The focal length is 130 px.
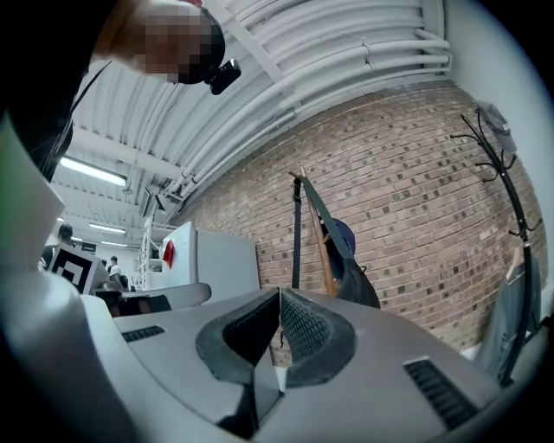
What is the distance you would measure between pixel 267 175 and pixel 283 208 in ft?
1.354

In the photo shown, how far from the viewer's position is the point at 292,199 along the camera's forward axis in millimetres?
1009

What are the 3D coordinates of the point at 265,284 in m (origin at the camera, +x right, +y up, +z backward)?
(-0.106, -0.498, -0.985)

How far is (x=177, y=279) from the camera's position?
0.573 meters

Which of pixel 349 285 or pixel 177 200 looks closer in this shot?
pixel 349 285

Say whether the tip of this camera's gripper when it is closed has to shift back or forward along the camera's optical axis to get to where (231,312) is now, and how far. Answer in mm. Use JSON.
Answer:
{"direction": "back", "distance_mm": 41}

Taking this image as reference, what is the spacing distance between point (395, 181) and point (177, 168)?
264.3 cm

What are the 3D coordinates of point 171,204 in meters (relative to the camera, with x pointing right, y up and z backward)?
(-2.048, 0.338, -2.086)

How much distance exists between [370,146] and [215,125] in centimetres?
166.7

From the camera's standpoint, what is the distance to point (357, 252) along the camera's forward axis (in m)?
0.693

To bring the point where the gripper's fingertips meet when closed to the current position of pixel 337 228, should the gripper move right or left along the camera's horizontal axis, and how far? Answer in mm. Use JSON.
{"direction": "right", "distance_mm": 223}

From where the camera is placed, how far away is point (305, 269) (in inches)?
33.04

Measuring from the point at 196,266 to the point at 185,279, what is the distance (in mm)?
88

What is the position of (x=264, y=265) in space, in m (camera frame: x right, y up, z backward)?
(-0.114, -0.350, -1.025)

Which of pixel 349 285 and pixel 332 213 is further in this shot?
pixel 332 213

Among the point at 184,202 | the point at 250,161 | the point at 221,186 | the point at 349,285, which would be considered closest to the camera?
the point at 349,285

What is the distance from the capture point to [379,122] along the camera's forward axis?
0.715 metres

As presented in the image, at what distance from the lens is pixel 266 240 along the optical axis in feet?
3.484

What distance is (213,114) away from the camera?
115.8 centimetres

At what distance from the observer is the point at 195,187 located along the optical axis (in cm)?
172.0

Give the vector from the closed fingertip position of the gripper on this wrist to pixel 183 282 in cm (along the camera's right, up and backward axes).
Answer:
(-46.0, -24.6, -42.2)

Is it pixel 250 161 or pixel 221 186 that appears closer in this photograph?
pixel 250 161

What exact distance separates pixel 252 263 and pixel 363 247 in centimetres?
76.5

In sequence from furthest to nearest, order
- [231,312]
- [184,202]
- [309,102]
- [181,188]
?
[184,202] > [181,188] > [309,102] > [231,312]

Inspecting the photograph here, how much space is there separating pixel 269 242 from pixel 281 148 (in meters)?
0.914

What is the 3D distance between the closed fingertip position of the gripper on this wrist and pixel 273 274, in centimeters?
92.5

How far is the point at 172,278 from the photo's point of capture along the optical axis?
1.982 ft
